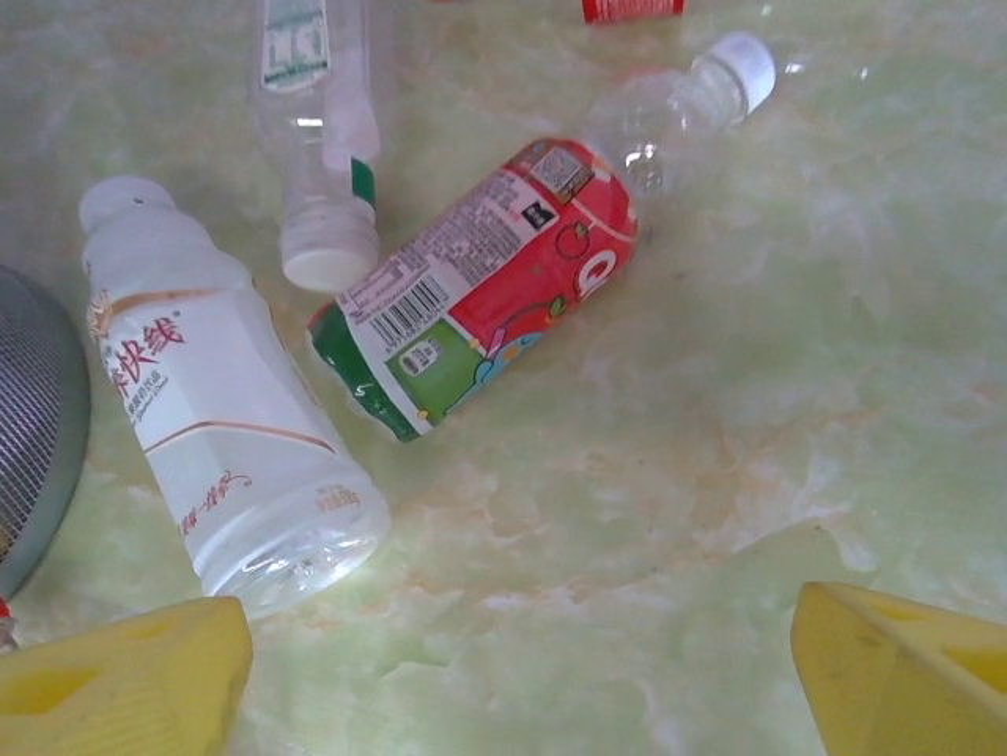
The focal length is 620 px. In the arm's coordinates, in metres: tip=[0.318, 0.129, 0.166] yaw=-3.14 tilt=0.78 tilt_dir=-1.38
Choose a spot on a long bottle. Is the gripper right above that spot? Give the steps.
Long bottle: at (277, 512)
Spot straight below the gripper: (594, 598)
Error right in the picture ≈ -0.095 m
Error up in the picture ≈ 0.029 m
Picture right, in the arm's axes = (cos(yaw), sin(yaw)) = (cos(-3.14), sin(-3.14)) = (-1.000, -0.002)
Picture up, in the arm's axes = (-sin(yaw), cos(yaw)) = (0.002, -1.000)
Move = error right × picture right + error up × picture up = -0.095 × (-1.000, -0.002) + 0.029 × (0.002, -1.000) = (0.095, -0.029) m
Target = tip + move = (0.318, 0.129) + (0.095, -0.029) = (0.413, 0.100) m
Length of the move = √(0.095² + (-0.029)²) = 0.099 m
Lined up (within 0.02 m)? 0.099 ≥ 0.02, so no
